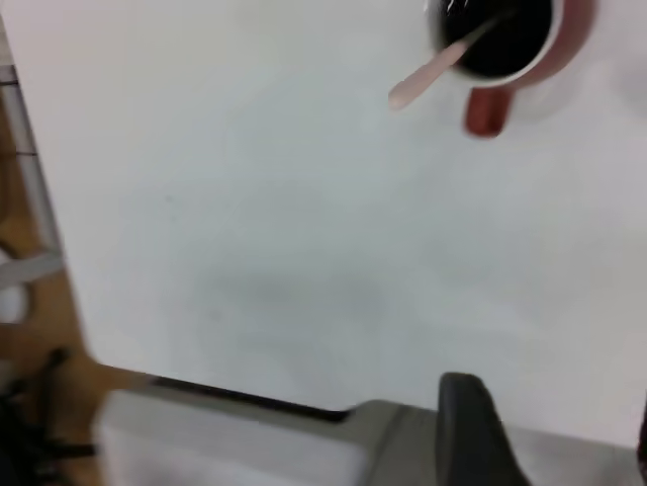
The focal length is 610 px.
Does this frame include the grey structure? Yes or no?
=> yes
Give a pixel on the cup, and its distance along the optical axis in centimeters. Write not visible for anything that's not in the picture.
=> x=505, y=46, 43 centimetres
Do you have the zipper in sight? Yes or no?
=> no
